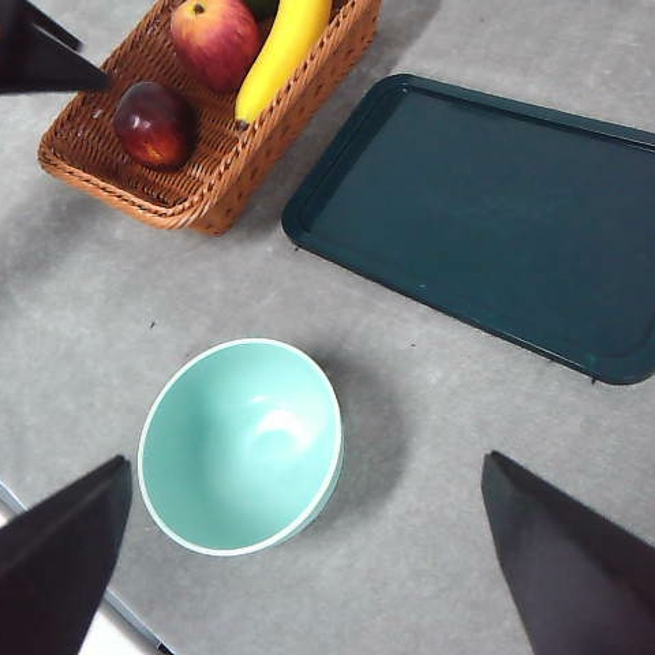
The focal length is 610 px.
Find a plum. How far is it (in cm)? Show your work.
Location: (153, 123)
Edges: (134, 160), (176, 92)
Apparent span = sqrt((176 - 134)^2 + (160 - 92)^2) = 80 px
Physical span: about 6.3 cm
Distance = focal length * physical span / apparent span = 610 * 6.3 / 80 = 48.0 cm
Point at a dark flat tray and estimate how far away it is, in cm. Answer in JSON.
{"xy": [515, 219], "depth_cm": 39.7}
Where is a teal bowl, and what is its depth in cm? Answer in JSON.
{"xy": [242, 445], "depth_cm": 38.7}
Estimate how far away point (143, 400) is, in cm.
43.3
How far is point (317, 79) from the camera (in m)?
0.464
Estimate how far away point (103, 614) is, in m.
0.378
